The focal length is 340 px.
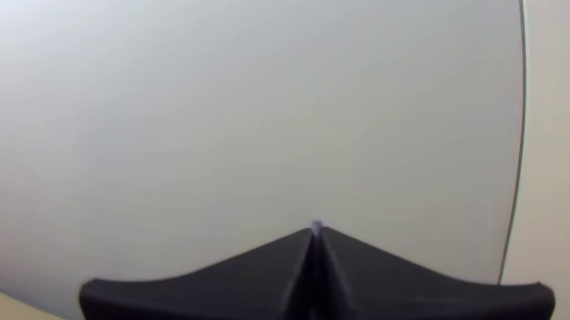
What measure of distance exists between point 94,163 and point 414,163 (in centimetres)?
71.8

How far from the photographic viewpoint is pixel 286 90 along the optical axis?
66.8 centimetres

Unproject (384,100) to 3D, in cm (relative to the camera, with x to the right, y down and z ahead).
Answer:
(20.5, -12.3, 66.7)

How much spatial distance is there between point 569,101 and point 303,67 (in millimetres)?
695

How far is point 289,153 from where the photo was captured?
68.2 centimetres

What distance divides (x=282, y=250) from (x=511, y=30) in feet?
2.81

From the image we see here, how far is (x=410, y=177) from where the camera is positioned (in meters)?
0.68

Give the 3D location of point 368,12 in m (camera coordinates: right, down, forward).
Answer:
(0.171, -0.314, 0.646)

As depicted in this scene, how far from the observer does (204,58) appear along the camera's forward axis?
663 millimetres

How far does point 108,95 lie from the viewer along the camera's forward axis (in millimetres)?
674

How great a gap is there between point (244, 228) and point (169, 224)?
0.17 m

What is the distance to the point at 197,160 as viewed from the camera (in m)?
0.69

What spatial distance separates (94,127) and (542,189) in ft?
3.57

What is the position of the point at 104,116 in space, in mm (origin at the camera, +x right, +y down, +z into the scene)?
(-412, -94, 679)

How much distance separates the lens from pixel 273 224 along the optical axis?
698 millimetres

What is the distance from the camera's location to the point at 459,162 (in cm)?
67.9

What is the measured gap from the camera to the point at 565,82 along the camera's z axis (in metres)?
0.62

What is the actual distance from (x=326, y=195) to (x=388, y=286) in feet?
2.12
